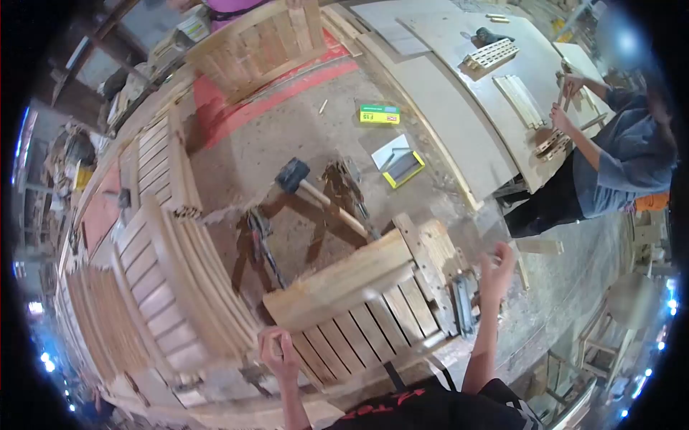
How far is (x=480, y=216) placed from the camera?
24.26 inches

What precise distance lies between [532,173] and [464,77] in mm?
403

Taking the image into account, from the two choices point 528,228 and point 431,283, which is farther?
point 528,228

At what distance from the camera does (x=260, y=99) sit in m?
0.659

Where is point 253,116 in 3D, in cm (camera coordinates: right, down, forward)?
(-33.4, -34.6, 65.1)

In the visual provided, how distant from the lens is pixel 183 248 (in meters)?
0.429

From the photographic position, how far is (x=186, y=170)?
589 millimetres

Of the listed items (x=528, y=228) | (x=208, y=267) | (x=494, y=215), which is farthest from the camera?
(x=528, y=228)

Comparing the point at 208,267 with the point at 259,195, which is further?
the point at 259,195

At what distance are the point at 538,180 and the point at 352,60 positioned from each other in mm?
788

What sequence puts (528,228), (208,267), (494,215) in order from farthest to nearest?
1. (528,228)
2. (494,215)
3. (208,267)

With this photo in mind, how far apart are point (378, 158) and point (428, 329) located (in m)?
0.530

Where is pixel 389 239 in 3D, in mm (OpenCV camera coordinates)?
(104, 60, 577)

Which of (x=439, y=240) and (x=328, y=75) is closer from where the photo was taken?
(x=439, y=240)

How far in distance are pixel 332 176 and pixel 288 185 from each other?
12.8 centimetres

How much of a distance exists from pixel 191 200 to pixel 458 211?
2.780ft

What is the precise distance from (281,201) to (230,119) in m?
0.380

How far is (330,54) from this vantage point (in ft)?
2.153

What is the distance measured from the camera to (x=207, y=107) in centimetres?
65.1

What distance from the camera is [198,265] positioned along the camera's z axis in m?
0.474

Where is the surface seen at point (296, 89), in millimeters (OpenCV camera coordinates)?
(-185, -444, 660)

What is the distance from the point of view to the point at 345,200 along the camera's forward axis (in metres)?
0.631

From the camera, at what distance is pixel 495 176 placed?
59.7cm
